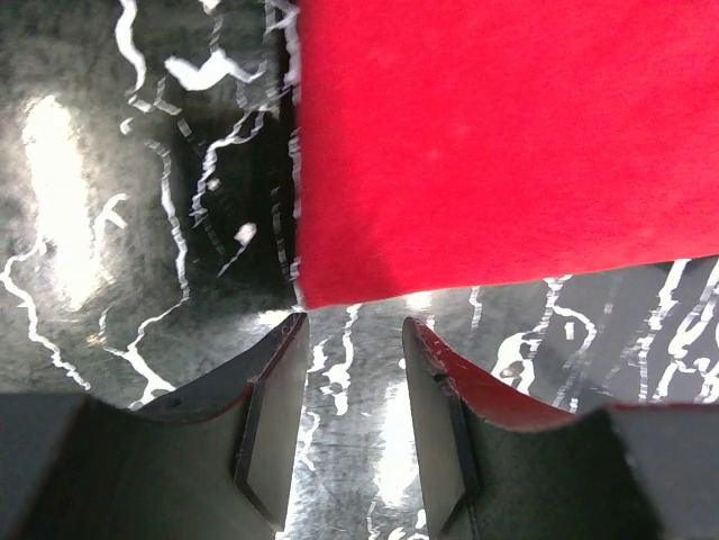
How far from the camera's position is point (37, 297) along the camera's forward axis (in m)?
0.127

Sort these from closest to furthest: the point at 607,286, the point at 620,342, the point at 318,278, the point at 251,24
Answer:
the point at 251,24
the point at 318,278
the point at 607,286
the point at 620,342

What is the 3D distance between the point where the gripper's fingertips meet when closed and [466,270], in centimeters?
4.4

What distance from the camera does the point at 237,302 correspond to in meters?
0.150

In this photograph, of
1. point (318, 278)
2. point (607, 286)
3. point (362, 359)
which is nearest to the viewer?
point (318, 278)

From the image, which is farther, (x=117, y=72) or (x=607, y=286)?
(x=607, y=286)

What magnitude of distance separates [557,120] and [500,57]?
1.17 inches

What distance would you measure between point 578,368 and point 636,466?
22.6 centimetres

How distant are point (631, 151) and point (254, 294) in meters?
0.143

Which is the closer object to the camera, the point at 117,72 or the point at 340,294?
the point at 117,72

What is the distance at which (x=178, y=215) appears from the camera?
13.2cm

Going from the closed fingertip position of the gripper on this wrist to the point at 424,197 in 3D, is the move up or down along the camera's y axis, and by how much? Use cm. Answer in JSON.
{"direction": "up", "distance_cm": 4.3}

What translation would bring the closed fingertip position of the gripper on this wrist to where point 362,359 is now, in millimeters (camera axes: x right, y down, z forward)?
(2, 16, 30)

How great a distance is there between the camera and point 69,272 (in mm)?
128

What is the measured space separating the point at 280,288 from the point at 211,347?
0.032 meters

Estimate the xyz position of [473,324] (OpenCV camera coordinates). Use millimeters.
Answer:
(50, 22, 194)

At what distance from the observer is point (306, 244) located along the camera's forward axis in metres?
0.138

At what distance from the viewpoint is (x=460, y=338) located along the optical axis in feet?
0.638

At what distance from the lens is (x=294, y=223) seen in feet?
0.480

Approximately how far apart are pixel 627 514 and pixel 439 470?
0.203 ft

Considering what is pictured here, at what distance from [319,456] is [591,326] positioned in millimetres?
150

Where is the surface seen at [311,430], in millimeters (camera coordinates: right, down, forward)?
(-21, 66, 186)

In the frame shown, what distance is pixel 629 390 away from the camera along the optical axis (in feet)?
0.863

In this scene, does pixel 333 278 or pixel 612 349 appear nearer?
pixel 333 278

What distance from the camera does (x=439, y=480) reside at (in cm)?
9.2

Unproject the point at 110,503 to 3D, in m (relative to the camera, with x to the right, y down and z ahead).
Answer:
(-0.025, 0.023, 0.043)

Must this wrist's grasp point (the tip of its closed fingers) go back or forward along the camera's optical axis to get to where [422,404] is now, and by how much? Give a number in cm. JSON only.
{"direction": "back", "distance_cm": 3.3}
